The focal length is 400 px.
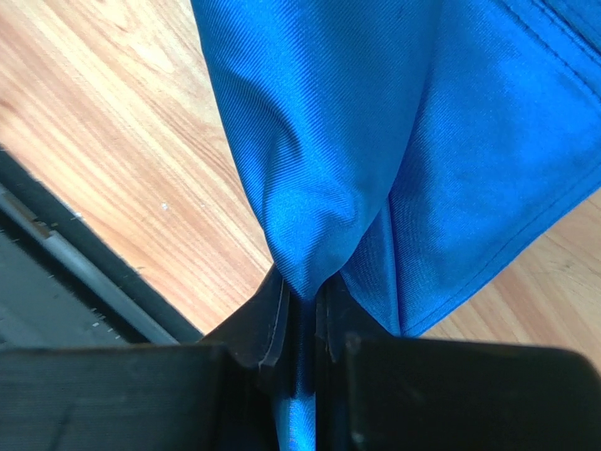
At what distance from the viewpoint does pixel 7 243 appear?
19.1 centimetres

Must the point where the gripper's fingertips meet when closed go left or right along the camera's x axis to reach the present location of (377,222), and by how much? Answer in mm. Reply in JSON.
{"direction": "right", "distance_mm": 25}

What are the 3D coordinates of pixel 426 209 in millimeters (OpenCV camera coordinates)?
(42, -5, 135)

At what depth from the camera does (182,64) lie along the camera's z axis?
13.5cm

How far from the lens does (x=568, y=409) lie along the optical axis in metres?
0.030

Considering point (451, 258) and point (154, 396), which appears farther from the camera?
point (451, 258)

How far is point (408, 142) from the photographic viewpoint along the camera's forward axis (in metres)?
0.127

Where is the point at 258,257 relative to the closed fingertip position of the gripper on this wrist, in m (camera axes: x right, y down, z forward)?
(-0.017, -0.004, 0.016)

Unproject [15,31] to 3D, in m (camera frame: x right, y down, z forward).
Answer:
(-0.101, -0.069, 0.142)

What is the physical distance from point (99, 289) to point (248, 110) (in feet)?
0.491

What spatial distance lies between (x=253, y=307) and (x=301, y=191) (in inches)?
1.21

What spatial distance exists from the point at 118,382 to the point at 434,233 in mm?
123

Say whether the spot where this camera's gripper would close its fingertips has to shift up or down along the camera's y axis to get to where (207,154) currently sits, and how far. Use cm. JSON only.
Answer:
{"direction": "up", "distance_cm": 4.3}

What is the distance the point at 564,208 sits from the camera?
12.7 centimetres

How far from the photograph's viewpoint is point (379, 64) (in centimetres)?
9.8

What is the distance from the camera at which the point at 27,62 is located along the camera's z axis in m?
0.147

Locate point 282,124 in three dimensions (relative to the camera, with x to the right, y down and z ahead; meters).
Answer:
(-0.004, -0.024, 0.096)

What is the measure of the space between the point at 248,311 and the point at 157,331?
0.130 m

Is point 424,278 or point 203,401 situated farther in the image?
point 424,278

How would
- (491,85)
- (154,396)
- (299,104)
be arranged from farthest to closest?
(491,85) → (299,104) → (154,396)

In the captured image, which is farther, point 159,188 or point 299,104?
point 159,188

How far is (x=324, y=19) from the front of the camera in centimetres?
8.8

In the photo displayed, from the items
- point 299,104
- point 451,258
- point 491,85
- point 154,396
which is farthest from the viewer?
point 451,258

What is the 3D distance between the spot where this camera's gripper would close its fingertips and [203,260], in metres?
0.048

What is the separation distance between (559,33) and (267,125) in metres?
0.083

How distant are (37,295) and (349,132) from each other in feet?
0.617

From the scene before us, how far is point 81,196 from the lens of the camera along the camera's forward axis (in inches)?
6.68
